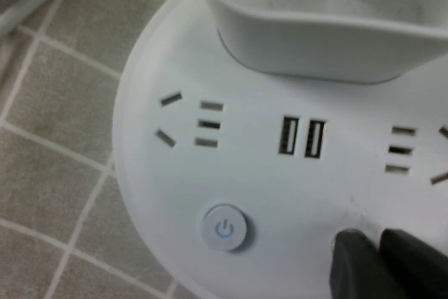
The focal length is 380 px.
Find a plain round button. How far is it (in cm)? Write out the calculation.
Position in the image: (223, 226)
Edges: (201, 227), (247, 227)
Size in pixels = 247 - 201 = 46 px
Real size ≈ 1.6 cm
Depth = focal length · real size / size in pixels = 380 · 1.6 / 46 = 13.2 cm
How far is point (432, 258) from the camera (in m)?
0.10
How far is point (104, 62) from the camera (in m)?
0.16
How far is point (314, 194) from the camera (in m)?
0.13
